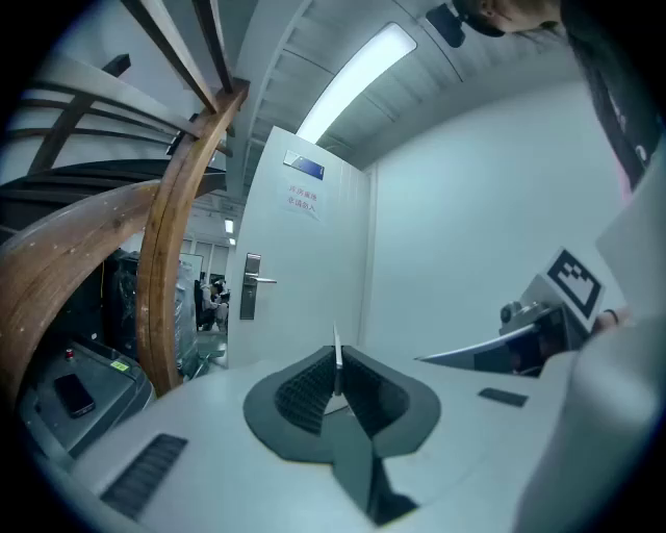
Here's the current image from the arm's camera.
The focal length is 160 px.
The surface at column 194, row 325 — depth, in centimeters? Use a full sentence.
From the viewpoint of this photo, the surface at column 194, row 325 is 117.2 centimetres away.
Please tell me the depth of the surface at column 438, row 220 as seen from the camera. Give it in centimeters. Use a full sentence.
The camera is separated from the surface at column 438, row 220 by 78.6 centimetres.
How far from the camera would you say the surface at column 454, row 140 is, in centimeters? Use a full sentence.
From where the picture was taken, the surface at column 454, row 140 is about 68.2 centimetres away.
From where this photo was taken, how far away is the surface at column 287, row 165, in centimeters? Use a full sentence.
The range from the camera to the surface at column 287, row 165 is 86.2 centimetres.
Please give distance of the surface at column 194, row 325 from the surface at column 438, row 220. Give it in centimeters. Use a full sentence.
Going straight from the surface at column 194, row 325 to the surface at column 438, row 220 covers 216.6 centimetres.
